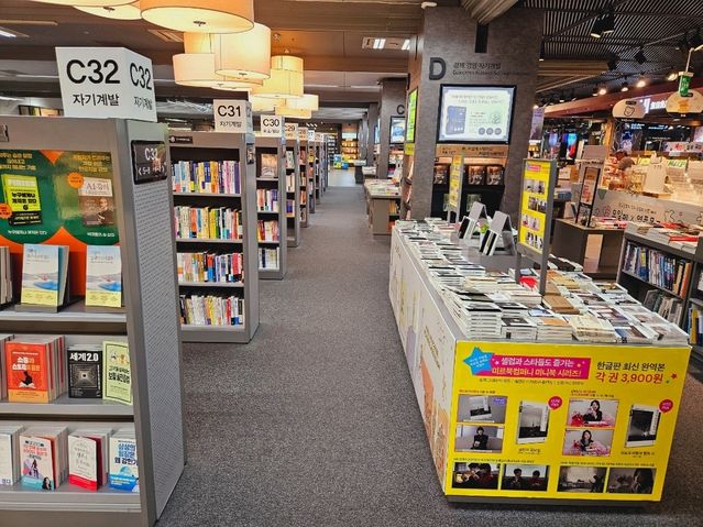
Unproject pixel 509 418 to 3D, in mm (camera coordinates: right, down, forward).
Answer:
(806, 789, 2513)

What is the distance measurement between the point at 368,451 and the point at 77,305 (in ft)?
6.08

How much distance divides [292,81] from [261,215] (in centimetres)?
211

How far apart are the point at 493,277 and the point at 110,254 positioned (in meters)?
2.33

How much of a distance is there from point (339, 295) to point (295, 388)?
8.40ft

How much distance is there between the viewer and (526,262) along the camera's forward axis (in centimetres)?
381

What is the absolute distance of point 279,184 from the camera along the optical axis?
6690 millimetres

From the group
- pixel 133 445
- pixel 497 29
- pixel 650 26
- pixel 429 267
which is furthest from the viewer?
pixel 650 26

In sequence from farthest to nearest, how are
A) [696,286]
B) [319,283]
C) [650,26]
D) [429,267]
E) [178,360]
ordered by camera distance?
[650,26]
[319,283]
[696,286]
[429,267]
[178,360]

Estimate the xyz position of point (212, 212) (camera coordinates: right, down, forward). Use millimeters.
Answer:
(-1313, -479, 4674)

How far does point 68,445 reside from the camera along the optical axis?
2342 mm

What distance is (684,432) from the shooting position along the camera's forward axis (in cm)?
338

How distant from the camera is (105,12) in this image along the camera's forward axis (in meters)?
3.36

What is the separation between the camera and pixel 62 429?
237 cm

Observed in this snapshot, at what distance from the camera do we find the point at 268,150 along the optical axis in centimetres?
674

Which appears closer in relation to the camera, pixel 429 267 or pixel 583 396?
pixel 583 396

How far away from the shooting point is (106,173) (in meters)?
2.19

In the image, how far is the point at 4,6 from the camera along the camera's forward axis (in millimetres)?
6502

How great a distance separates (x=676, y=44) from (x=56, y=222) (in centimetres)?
1106

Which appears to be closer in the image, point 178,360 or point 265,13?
point 178,360

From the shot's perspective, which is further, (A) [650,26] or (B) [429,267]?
(A) [650,26]

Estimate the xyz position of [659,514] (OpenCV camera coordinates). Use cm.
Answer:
(161, 131, 259)

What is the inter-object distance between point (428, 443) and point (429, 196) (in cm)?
385
